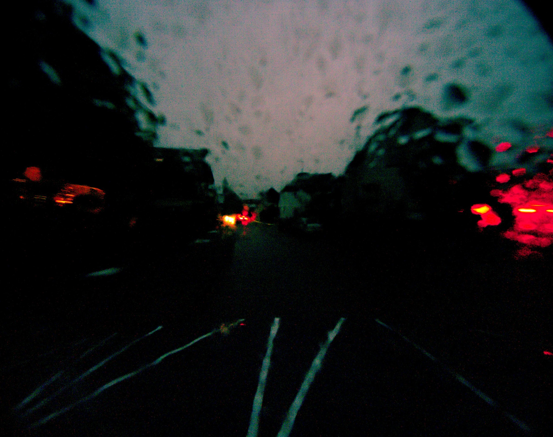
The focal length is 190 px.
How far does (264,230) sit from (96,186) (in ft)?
51.7

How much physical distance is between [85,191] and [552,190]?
35.0 meters

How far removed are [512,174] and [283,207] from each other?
36.1 metres

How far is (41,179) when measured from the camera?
24.1 ft

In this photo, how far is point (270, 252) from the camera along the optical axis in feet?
29.9

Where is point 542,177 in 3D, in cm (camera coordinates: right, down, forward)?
(2491, -405, 1826)

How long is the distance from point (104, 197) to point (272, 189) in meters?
52.4

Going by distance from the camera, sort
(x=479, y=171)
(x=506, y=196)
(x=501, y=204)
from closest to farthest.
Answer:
(x=479, y=171) → (x=501, y=204) → (x=506, y=196)

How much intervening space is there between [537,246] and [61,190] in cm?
1897

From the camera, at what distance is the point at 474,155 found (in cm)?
908

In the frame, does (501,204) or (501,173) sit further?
(501,173)

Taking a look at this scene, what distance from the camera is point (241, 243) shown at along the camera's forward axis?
12.8 meters

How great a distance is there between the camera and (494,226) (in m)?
9.28

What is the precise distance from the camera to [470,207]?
9.33 metres

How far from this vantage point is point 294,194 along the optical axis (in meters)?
32.2

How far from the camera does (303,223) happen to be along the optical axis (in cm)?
1337

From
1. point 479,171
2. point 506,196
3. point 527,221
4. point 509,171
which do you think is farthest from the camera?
point 509,171

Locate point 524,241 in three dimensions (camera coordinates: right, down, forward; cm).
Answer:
(993, 82, 782)

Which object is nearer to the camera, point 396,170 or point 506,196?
point 396,170

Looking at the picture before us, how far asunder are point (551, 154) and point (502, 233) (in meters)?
36.0

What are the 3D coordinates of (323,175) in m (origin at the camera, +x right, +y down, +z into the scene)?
(7.99, -7.90, 33.76)

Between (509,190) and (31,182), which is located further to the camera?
(509,190)

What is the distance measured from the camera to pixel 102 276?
523cm
